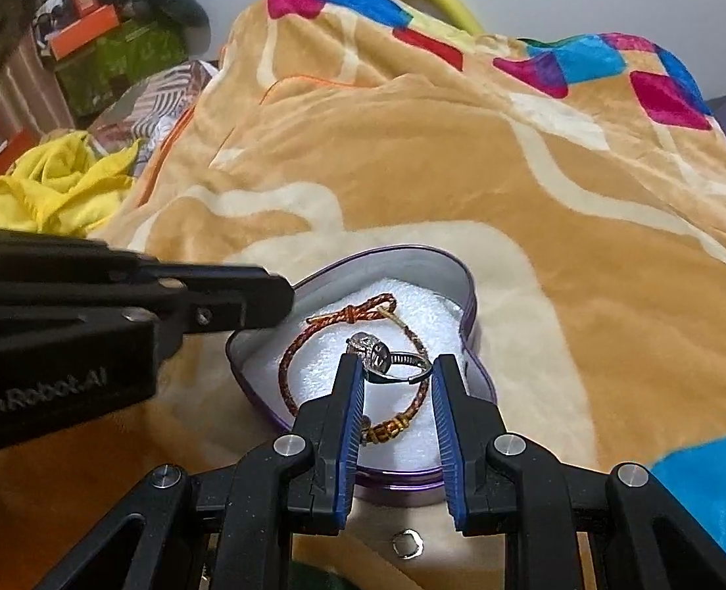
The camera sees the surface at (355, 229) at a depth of 0.216 metres.
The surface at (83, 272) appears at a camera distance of 0.117 metres.
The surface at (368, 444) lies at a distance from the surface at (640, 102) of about 0.557 metres.
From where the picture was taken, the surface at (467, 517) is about 0.065 metres away.
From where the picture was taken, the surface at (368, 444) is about 0.131 metres away.
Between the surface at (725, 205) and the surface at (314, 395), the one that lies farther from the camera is the surface at (725, 205).
